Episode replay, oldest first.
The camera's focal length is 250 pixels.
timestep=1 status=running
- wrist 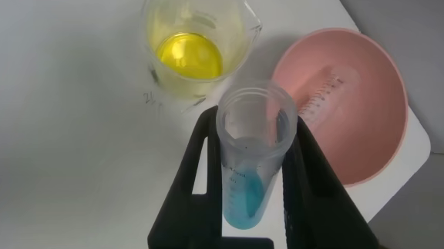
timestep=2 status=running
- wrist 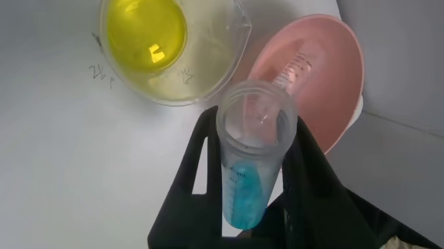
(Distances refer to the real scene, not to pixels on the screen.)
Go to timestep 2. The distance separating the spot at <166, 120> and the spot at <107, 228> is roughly 13.6cm.
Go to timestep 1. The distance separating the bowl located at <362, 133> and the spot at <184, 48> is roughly 21.9cm.
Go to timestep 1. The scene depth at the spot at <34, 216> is 24.1cm.
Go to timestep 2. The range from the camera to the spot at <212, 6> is 24.0cm.
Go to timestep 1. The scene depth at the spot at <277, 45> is 29.8cm.
